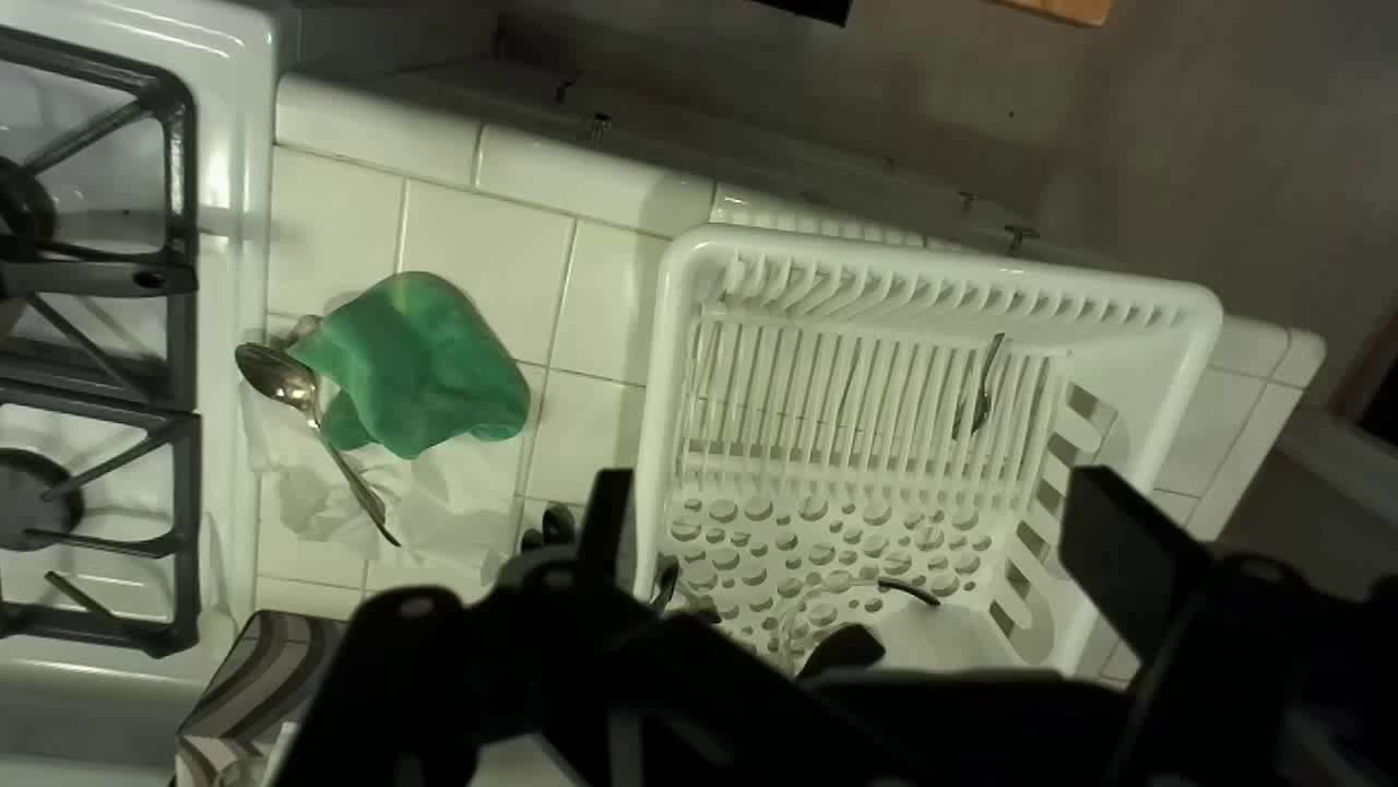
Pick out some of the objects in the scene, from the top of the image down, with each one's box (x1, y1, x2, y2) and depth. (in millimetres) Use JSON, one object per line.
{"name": "white gas stove", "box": [0, 0, 282, 784], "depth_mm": 513}
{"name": "white dish rack", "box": [633, 226, 1222, 673], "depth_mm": 618}
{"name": "black pan handle", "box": [0, 260, 198, 298], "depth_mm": 474}
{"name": "green cloth", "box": [289, 272, 530, 459], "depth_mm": 559}
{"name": "metal spoon", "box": [235, 343, 401, 547], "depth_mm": 550}
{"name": "white paper towel", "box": [240, 384, 518, 584], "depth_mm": 622}

